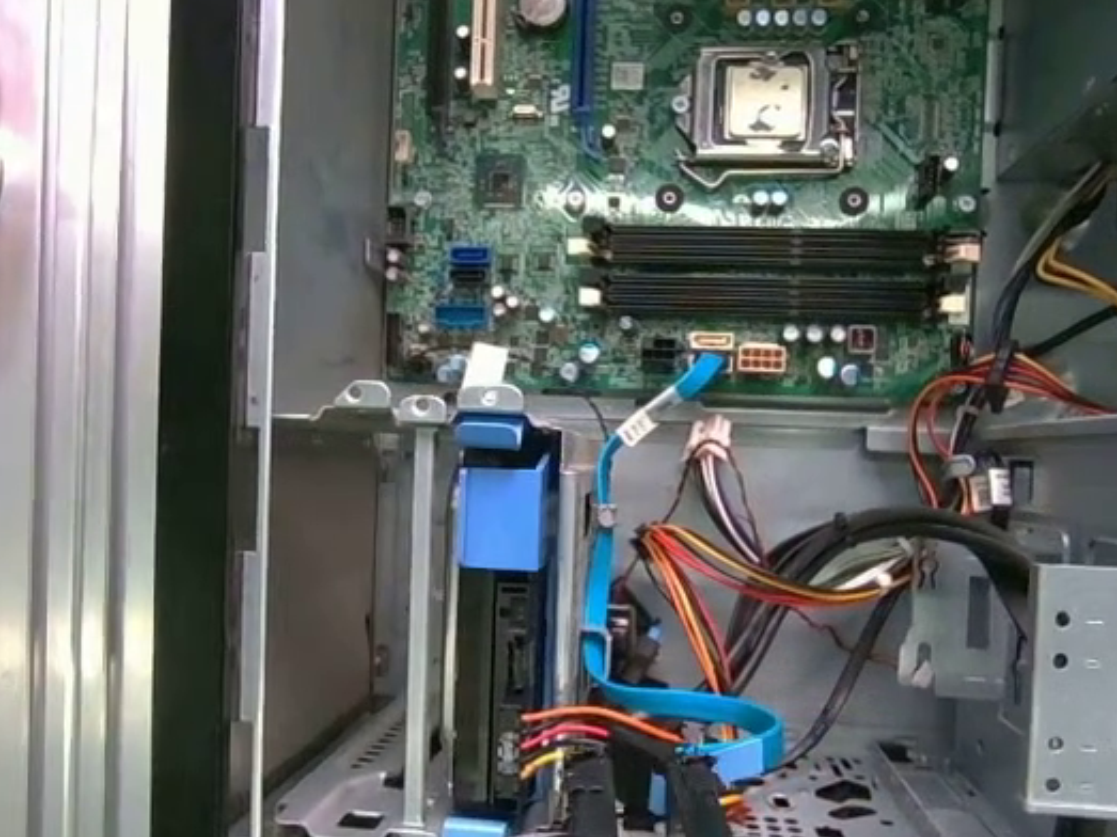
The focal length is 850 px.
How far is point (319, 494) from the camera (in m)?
0.316
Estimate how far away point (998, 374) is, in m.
0.304
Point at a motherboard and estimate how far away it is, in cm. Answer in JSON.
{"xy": [669, 156], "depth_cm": 35.5}
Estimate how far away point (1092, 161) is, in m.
0.325
